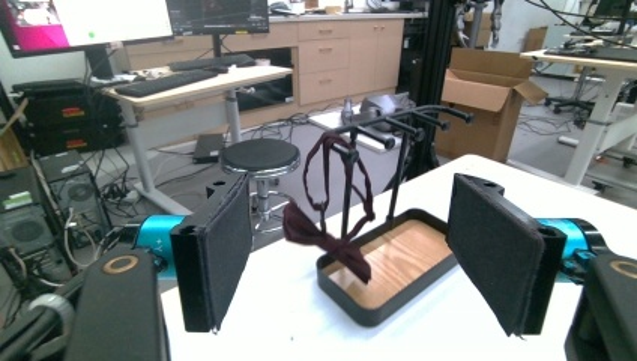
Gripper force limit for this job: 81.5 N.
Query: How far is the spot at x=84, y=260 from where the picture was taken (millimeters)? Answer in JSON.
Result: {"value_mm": 1321}
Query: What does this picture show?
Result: It shows an open robot gripper facing a black accessory stand with a dark bow tie hanging on it, in a room that looks like a lab or workshop.
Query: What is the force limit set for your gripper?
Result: The gripper force limit is 81.5 N.
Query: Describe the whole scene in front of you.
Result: A dark bow tie hangs from a black metal stand with a wooden base, which sits on a white table between two black gripper pads. Behind it is a cluttered room with desks, monitors, a round black stool, wooden cabinets and an open cardboard box. Computers and loose cables are on the left side.
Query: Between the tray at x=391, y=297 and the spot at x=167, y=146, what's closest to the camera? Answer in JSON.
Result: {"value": "tray at x=391, y=297"}
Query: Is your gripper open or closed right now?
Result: It is open.
